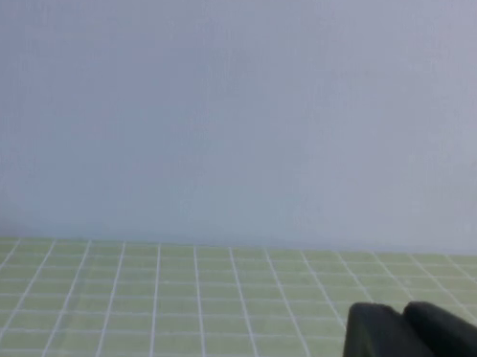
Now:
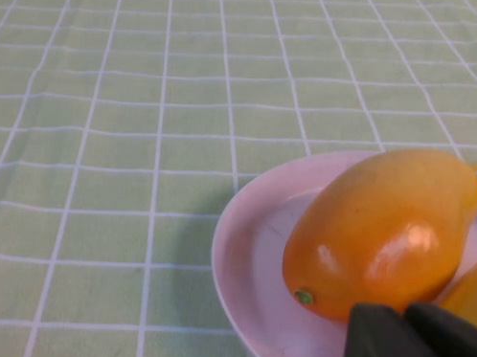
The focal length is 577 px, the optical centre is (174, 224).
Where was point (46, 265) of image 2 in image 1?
out of view
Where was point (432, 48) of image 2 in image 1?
hidden
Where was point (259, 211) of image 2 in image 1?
out of view
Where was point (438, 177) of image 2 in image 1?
out of view
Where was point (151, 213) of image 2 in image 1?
out of view
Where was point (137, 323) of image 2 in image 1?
out of view
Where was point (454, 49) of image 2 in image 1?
hidden
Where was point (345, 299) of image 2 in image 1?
out of view
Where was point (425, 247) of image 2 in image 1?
out of view
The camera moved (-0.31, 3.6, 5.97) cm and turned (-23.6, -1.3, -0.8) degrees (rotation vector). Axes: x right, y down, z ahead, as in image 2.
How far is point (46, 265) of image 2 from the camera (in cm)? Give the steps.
In image 1: out of view, so can't triangulate
Depth ≈ 28.8 cm
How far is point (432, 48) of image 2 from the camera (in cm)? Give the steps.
In image 1: hidden, so can't triangulate
Depth ≈ 47.9 cm
